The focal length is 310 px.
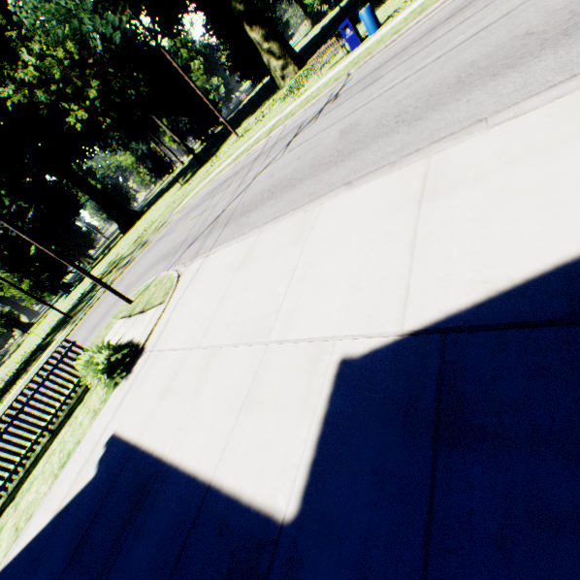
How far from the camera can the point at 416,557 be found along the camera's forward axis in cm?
204

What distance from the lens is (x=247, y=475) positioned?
3.36 m

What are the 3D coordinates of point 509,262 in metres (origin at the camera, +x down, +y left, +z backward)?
(-0.26, -2.01, -2.86)

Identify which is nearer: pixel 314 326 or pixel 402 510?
pixel 402 510

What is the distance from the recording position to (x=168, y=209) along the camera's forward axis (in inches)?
1059

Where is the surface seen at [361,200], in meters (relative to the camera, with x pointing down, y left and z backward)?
(-1.55, -1.23, -5.37)

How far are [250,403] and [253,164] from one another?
1266cm

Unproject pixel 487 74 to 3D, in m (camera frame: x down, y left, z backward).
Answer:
(-3.66, -3.34, -5.25)

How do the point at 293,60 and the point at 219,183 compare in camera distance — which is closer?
the point at 219,183

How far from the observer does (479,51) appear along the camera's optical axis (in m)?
5.97

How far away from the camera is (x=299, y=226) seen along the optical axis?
21.0ft

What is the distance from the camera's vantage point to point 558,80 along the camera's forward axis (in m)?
3.98

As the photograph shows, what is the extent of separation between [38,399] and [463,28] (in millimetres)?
14891

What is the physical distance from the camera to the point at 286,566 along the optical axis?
2529mm

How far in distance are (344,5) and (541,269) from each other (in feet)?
184

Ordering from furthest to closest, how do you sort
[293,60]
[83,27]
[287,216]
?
[293,60], [83,27], [287,216]

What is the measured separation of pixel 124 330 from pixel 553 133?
11563 mm

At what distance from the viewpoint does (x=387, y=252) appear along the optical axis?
4.05 m

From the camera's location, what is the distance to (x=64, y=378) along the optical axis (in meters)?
9.51

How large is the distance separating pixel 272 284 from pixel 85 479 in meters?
5.07

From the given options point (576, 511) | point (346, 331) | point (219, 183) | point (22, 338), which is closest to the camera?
point (576, 511)

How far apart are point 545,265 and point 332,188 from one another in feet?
15.0

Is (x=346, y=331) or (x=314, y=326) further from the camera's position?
(x=314, y=326)
